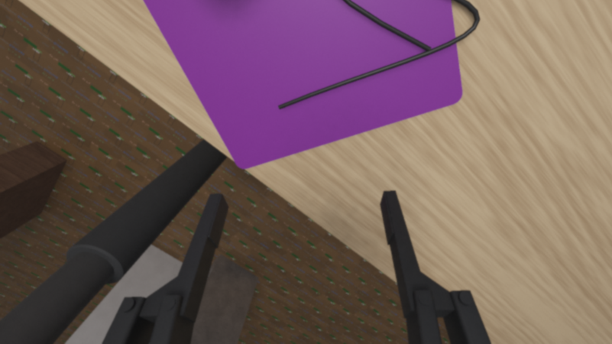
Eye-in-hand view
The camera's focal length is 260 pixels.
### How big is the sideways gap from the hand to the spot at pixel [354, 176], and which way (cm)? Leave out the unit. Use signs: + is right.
+5.3

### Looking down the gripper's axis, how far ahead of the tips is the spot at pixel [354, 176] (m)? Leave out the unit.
0.140

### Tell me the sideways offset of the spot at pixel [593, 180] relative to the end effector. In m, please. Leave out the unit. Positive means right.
+0.353

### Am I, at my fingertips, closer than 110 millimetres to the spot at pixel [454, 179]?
no

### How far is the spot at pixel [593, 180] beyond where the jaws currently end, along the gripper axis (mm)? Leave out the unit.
121

